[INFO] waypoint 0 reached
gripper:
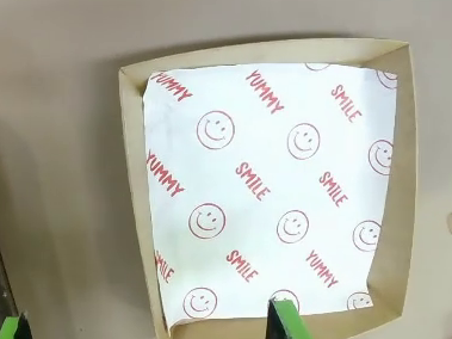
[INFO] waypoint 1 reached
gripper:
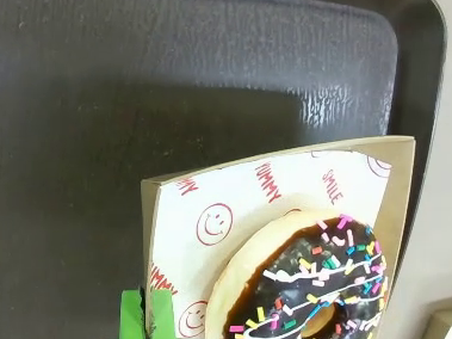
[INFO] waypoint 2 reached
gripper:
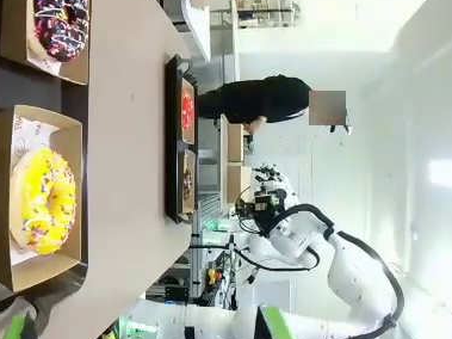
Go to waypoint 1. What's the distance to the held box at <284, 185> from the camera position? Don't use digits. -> One hundred sixty-six millimetres.
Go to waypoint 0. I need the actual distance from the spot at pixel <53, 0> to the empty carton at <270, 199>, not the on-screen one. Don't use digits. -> One hundred thirty-nine millimetres.
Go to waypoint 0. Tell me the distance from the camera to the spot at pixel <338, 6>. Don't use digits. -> Two hundred seven millimetres.
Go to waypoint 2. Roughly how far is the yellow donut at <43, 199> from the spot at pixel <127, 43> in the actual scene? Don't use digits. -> Four hundred thirty-seven millimetres.
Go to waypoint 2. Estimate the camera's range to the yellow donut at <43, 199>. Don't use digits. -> Three hundred fifty-one millimetres.
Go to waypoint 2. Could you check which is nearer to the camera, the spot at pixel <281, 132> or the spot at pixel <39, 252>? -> The spot at pixel <39, 252>.
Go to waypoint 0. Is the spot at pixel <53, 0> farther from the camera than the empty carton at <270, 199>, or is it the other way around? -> The empty carton at <270, 199>.
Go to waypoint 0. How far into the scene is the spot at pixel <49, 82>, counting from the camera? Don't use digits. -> One hundred seventy-six millimetres.
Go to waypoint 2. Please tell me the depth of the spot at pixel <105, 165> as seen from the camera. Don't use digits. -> Five hundred ninety-six millimetres.
